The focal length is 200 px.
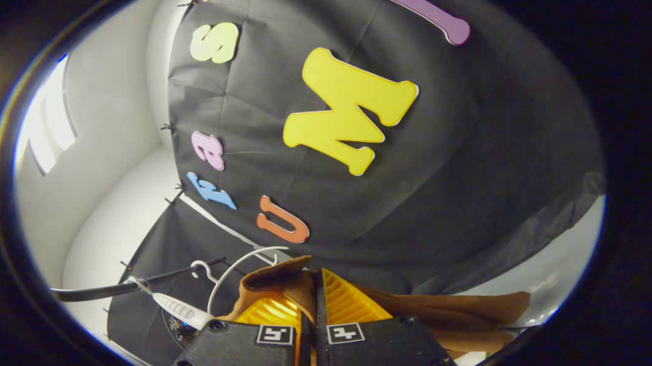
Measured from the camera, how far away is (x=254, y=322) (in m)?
0.07

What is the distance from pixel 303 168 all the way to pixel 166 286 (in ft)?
3.71

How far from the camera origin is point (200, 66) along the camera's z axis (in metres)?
0.48

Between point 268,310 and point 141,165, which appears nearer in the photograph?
point 268,310

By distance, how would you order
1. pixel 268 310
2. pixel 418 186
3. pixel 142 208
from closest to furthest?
pixel 268 310, pixel 418 186, pixel 142 208

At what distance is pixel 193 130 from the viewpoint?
27.48 inches

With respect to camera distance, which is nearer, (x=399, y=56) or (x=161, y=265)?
(x=399, y=56)

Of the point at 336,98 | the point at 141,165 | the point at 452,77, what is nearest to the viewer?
the point at 452,77

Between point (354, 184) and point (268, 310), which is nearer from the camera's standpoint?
point (268, 310)

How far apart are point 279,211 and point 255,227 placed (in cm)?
26.1

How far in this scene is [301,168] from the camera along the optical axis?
66.4cm

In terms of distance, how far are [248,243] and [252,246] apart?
3.2 centimetres

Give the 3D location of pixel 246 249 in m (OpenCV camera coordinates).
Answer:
(-0.441, 0.424, 0.996)

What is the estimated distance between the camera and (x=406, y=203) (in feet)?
2.07

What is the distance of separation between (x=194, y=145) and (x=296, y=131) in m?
0.54

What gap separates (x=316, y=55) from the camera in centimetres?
40.2

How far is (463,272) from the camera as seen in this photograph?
796 mm

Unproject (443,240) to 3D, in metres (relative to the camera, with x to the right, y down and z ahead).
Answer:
(0.494, 0.263, 0.691)

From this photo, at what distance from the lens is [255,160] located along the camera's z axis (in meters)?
0.70

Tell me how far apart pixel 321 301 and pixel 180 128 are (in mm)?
991

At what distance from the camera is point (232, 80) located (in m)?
0.51

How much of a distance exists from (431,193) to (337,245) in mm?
502

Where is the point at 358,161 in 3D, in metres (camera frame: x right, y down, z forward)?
(0.097, -0.073, 0.585)
